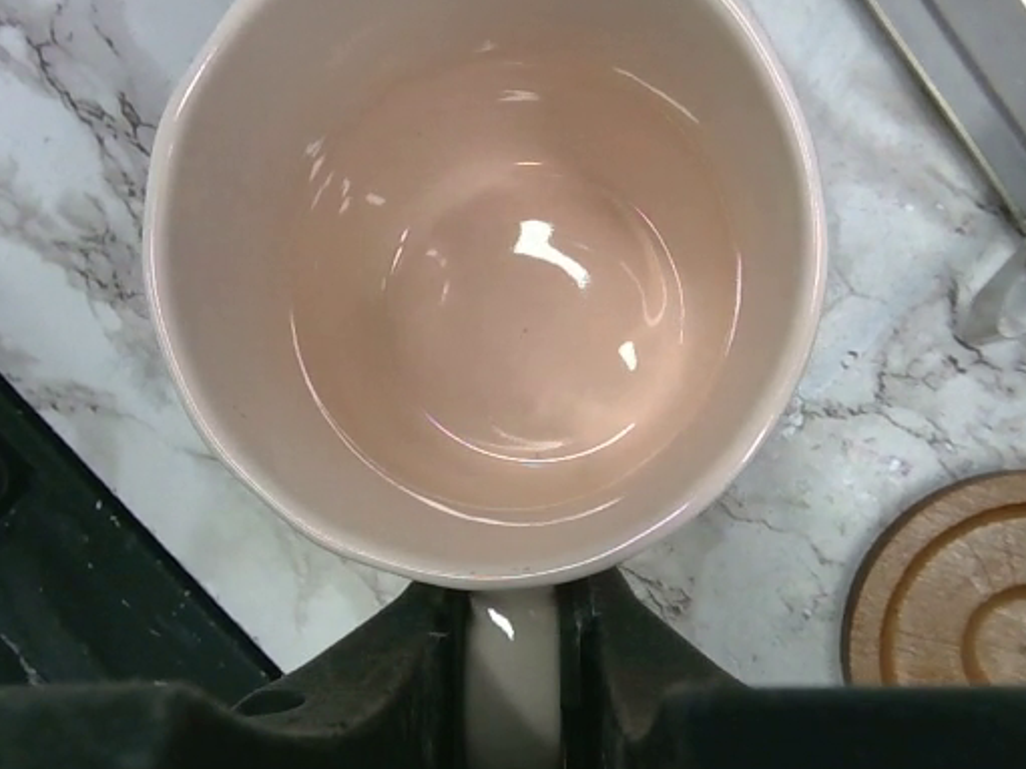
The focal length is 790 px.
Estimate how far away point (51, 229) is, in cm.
27.8
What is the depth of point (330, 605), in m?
0.269
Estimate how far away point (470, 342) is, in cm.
13.9
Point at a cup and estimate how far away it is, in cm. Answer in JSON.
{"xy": [484, 233], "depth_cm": 13.8}
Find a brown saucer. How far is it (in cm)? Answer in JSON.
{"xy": [1020, 577], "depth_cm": 23.7}
